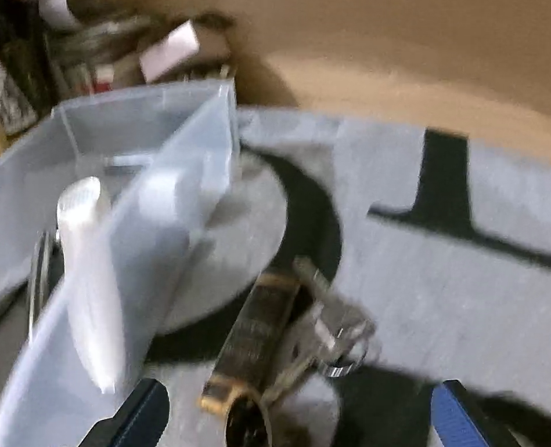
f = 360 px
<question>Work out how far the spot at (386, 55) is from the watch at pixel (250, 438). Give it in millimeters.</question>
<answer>That's roughly 360 millimeters.</answer>
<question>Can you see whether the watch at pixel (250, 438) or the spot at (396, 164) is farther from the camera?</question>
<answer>The spot at (396, 164), I'd say.</answer>
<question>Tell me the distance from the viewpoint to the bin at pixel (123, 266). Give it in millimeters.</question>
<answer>The depth is 142 millimeters.</answer>
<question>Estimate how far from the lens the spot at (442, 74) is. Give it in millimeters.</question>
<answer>That's 322 millimeters.</answer>
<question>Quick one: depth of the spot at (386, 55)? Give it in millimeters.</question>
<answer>It's 335 millimeters away.</answer>
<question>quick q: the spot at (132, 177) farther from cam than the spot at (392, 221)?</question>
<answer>yes</answer>
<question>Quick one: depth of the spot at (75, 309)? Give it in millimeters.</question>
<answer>Depth: 110 millimeters.</answer>
